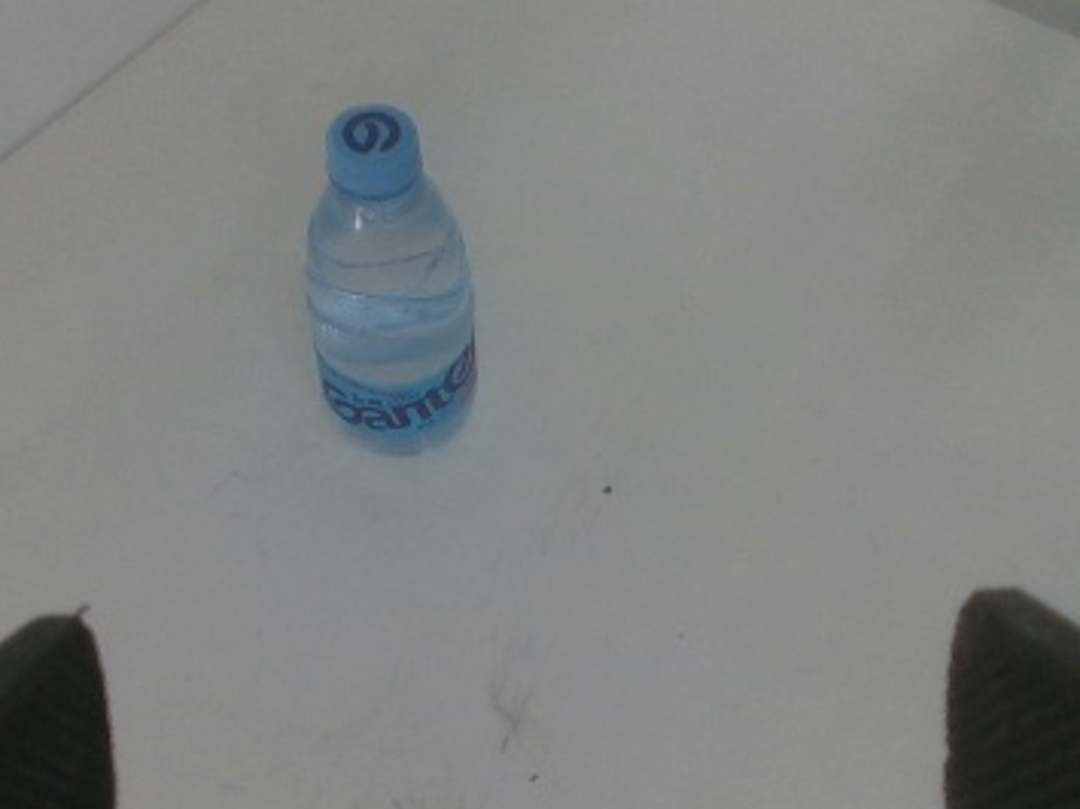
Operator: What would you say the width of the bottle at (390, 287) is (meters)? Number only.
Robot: 0.063
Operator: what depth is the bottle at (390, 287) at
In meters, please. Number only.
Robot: 0.485
